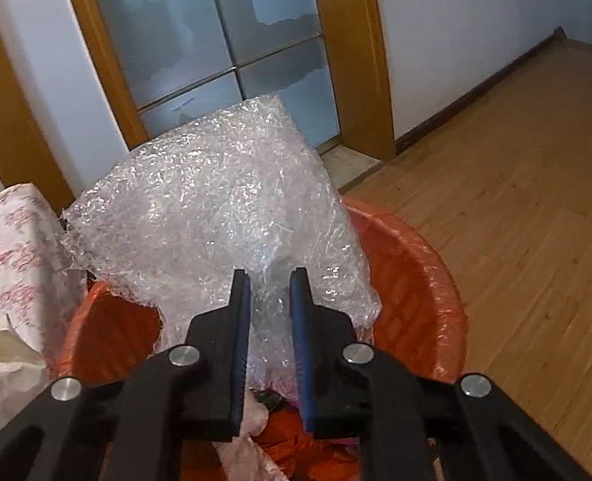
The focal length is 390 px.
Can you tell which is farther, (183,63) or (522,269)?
(183,63)

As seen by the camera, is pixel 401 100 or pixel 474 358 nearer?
pixel 474 358

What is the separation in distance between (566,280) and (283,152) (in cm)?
123.3

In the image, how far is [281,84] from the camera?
1.527 metres

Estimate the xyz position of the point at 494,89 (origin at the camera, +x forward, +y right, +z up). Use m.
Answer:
(2.059, 1.272, 0.900)

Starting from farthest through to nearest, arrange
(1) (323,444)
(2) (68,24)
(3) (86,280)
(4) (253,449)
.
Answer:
(2) (68,24)
(3) (86,280)
(1) (323,444)
(4) (253,449)

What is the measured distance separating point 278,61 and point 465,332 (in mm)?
1493

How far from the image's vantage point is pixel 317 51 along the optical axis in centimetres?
154.8

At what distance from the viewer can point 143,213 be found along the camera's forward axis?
151 millimetres

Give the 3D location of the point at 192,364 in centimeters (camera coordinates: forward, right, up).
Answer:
(7.5, -2.1, -2.6)

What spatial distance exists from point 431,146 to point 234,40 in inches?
40.40

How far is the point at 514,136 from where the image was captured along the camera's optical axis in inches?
64.81

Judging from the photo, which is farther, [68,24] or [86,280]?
[68,24]

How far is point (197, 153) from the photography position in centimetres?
15.5

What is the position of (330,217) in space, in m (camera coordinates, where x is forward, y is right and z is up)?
(0.136, 0.012, 0.008)

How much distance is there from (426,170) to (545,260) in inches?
27.13

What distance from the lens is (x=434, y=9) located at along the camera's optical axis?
147.1 centimetres

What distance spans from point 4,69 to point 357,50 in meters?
1.279

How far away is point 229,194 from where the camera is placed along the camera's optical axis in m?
0.145

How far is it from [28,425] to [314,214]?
0.110 metres

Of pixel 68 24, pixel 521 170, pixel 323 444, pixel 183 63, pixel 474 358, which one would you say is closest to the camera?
pixel 323 444

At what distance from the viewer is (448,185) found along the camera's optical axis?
1.486m

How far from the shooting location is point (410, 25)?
56.32 inches
